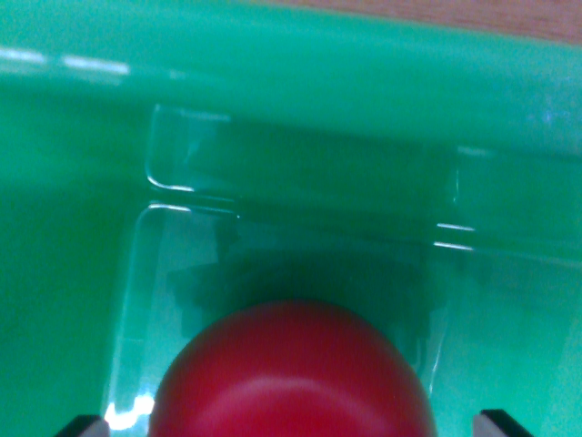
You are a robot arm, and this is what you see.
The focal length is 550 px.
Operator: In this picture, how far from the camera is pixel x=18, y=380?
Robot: roughly 14.5 centimeters
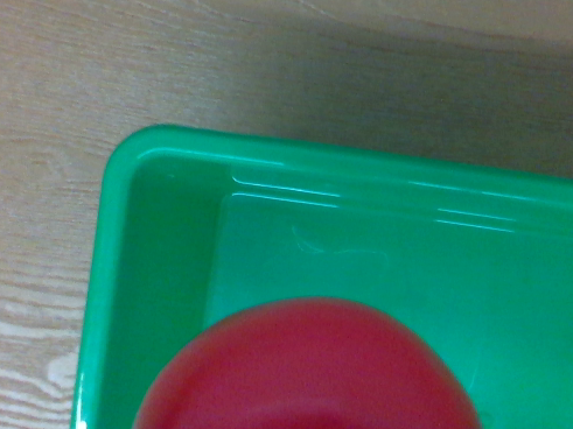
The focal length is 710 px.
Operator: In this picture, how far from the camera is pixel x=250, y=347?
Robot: roughly 13.5 centimeters
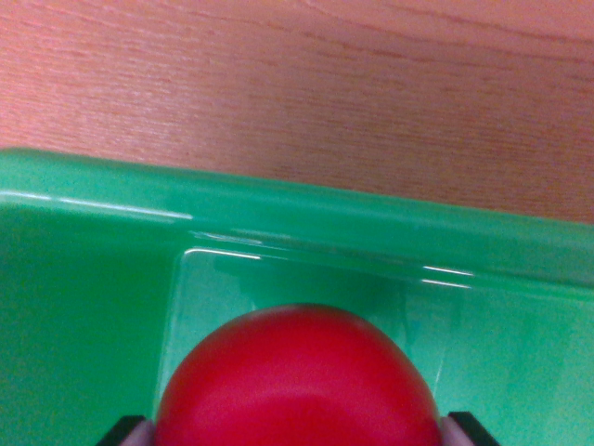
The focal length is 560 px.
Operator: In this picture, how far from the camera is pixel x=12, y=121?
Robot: roughly 25.2 centimeters
